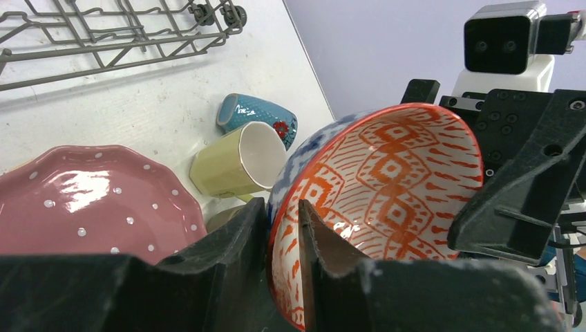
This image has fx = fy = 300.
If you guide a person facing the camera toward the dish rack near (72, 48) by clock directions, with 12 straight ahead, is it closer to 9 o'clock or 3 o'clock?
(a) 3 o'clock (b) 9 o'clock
a
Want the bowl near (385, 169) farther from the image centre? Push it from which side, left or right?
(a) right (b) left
b
